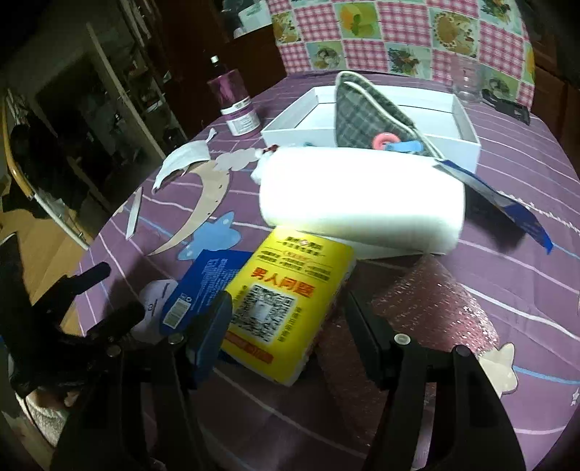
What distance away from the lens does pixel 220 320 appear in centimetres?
9.5

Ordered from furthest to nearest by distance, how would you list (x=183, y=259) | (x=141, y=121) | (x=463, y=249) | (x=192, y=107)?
1. (x=141, y=121)
2. (x=192, y=107)
3. (x=183, y=259)
4. (x=463, y=249)

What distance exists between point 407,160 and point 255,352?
0.15 m

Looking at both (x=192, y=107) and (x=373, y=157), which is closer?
(x=373, y=157)

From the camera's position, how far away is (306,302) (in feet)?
0.41

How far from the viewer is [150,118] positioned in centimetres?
184.5

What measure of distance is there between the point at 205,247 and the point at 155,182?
0.25 meters

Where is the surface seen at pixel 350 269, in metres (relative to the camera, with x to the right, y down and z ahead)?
(0.043, 0.020, 0.146)

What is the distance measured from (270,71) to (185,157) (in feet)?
1.85

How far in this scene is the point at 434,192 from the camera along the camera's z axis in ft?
0.36

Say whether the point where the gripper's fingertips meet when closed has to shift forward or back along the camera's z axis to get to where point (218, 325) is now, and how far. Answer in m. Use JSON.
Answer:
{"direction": "back", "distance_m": 0.038}

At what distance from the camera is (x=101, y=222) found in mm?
1969

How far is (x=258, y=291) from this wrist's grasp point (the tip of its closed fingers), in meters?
0.02

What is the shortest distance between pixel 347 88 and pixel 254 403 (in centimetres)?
22.9

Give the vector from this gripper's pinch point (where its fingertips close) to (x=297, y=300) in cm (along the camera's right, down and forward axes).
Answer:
(0.5, 0.0, -0.3)

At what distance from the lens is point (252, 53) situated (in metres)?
0.61

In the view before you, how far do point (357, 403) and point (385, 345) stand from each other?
0.209ft

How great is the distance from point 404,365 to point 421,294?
0.263 ft

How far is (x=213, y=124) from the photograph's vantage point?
0.51 metres

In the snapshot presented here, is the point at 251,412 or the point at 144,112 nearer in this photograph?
the point at 251,412

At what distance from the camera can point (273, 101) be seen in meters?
0.48

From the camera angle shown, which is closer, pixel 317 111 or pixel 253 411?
pixel 253 411

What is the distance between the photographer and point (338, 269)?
0.14 m

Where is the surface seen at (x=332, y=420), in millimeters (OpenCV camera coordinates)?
(27, 109, 99)

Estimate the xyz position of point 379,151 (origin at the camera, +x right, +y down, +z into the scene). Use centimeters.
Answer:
(6.6, -6.2, 14.1)

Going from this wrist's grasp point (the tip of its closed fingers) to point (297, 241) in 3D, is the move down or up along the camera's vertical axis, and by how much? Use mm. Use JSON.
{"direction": "up", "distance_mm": 35}

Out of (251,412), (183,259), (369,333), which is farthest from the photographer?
(183,259)
